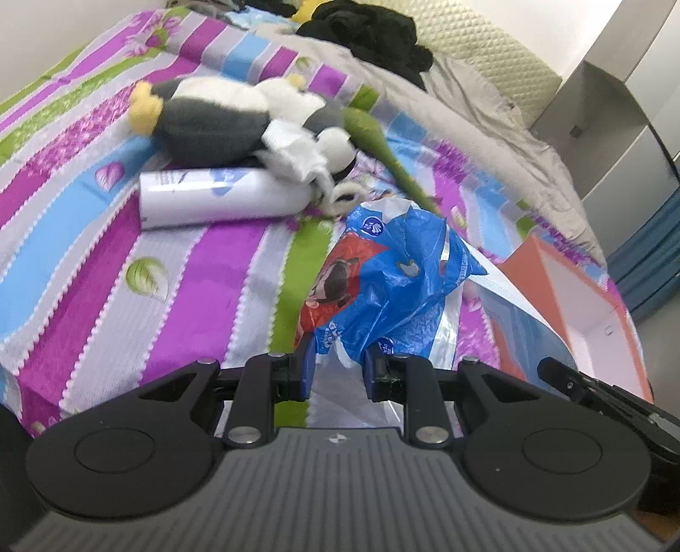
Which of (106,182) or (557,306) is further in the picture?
(557,306)

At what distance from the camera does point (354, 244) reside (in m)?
0.161

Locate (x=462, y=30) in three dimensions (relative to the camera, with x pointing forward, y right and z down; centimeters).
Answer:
(138.6, 72.8, -139.4)

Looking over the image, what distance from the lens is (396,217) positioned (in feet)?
0.571

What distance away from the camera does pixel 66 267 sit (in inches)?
8.48

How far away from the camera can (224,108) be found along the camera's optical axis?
0.327 m

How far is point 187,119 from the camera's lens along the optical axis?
11.73 inches

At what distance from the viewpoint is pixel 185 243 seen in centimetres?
30.5

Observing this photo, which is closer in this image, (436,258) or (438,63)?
(436,258)

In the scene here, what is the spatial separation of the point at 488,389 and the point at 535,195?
0.852 metres

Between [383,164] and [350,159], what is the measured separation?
6.96 inches

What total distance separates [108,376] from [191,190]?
0.199 metres

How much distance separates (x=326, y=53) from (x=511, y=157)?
1.802 feet

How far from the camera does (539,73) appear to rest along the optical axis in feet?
4.734

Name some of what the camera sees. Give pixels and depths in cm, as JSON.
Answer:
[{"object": "white cylinder", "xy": [221, 200], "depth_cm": 32.1}]

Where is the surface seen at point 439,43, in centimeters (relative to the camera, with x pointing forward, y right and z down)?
(147.6, 59.2, -132.1)

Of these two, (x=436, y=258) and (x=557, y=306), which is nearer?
(x=436, y=258)

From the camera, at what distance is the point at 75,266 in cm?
22.1
